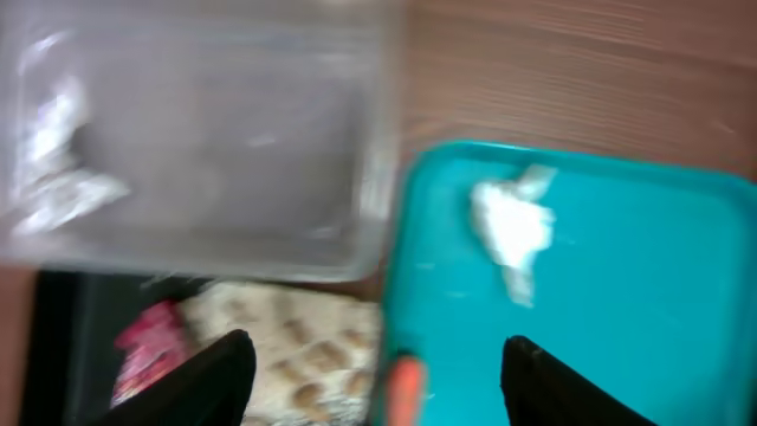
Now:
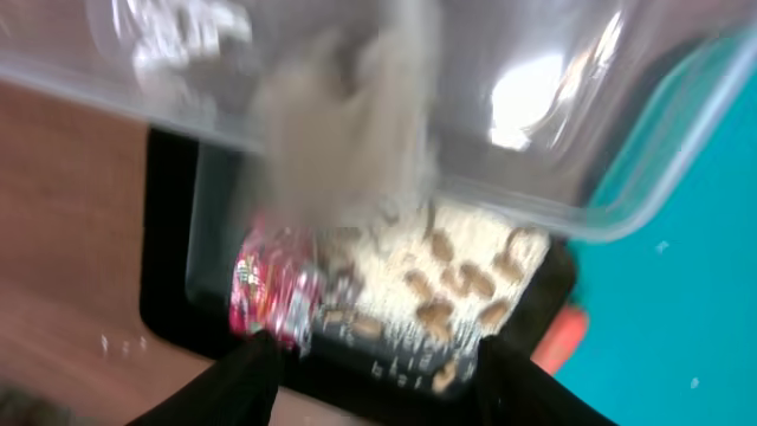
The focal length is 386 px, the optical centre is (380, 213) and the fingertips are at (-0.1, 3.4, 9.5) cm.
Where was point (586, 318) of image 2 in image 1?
[423, 369]
